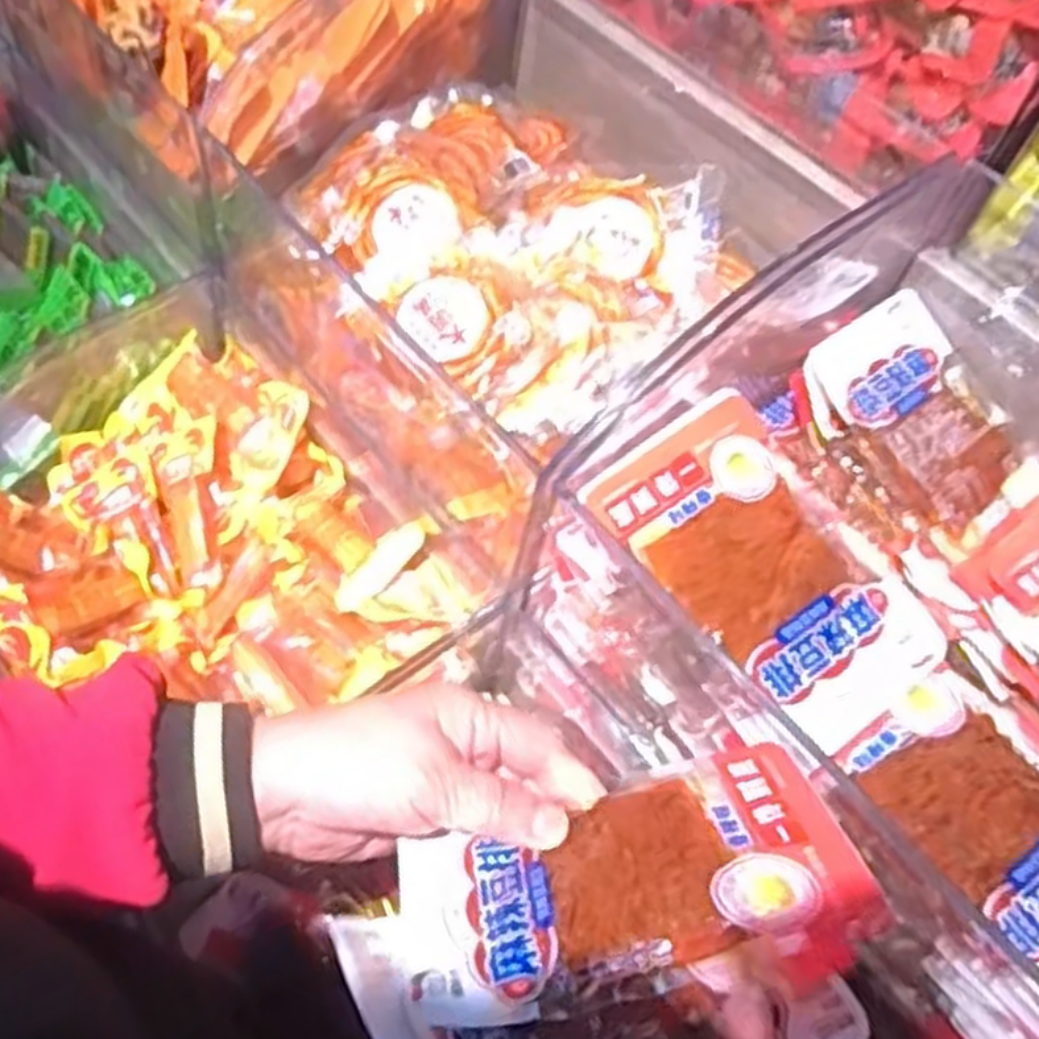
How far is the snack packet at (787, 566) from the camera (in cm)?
44.9
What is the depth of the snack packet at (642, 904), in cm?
33.9
